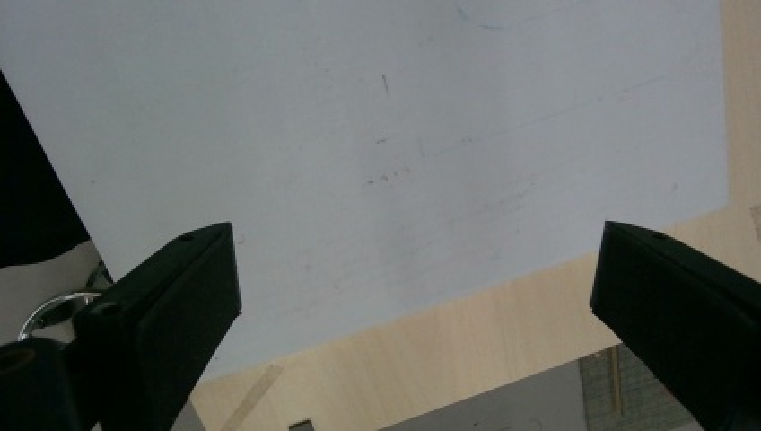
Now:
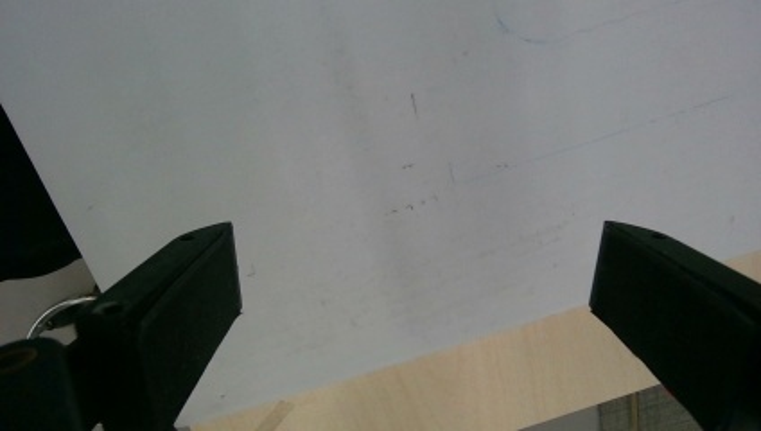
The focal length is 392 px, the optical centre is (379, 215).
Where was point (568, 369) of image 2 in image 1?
[535, 330]
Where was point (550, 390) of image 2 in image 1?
[520, 351]
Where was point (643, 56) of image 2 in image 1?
[588, 40]
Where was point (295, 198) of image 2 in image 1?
[280, 171]
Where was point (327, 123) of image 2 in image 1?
[308, 102]
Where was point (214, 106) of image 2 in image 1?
[205, 88]
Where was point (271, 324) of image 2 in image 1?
[261, 288]
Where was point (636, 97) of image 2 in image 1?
[584, 77]
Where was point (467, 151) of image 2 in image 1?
[435, 127]
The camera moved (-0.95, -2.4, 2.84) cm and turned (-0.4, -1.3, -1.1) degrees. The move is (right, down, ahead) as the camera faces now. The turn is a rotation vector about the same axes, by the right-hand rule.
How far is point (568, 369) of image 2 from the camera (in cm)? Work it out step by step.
Match in image 1: (535, 330)
Lens distortion: small
Without the rotation = (535, 330) rotated by (0.4, 1.3, 1.1) degrees = (543, 331)
Parallax in y = 331 − 369 = -38 px
Pixels from centre = 331 − 215 = 116 px
Depth = (focal length × move down − pixels from centre × move ahead) ÷ parallax = (392 × (-2.4) − 116 × 2.84) ÷ (-38) = (-940.8 − 329.44) ÷ (-38) = -1270.24 ÷ (-38) = 33.4 cm
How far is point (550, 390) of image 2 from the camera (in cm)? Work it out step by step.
Match in image 1: (520, 351)
Lens distortion: small
Without the rotation = (520, 351) rotated by (0.4, 1.3, 1.1) degrees = (527, 352)
Parallax in y = 352 − 390 = -38 px
Pixels from centre = 352 − 215 = 137 px
Depth = (focal length × move down − pixels from centre × move ahead) ÷ parallax = (392 × (-2.4) − 137 × 2.84) ÷ (-38) = (-940.8 − 389.08) ÷ (-38) = -1329.88 ÷ (-38) = 35.0 cm
